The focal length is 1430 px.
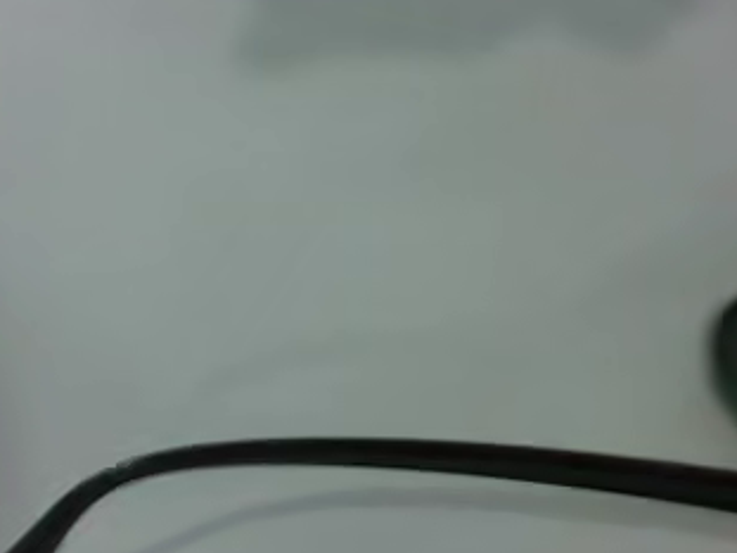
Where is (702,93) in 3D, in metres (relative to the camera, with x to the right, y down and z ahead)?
(0.067, -0.036, 0.289)

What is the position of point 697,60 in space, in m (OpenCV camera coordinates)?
(0.066, -0.043, 0.292)

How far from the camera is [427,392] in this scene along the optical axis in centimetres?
26.6

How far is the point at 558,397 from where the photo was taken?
0.261 metres

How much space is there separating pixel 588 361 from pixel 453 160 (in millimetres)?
52

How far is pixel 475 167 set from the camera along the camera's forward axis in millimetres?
289

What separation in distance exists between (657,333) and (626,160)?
39mm

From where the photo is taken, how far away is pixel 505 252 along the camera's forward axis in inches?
10.97

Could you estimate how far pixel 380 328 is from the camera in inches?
10.77

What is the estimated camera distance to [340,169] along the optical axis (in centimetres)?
29.0

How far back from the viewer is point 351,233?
0.930 feet

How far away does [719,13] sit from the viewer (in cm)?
29.6

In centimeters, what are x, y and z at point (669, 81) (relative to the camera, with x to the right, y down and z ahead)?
(6.1, -3.9, 29.1)

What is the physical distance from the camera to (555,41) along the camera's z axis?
29.9 centimetres
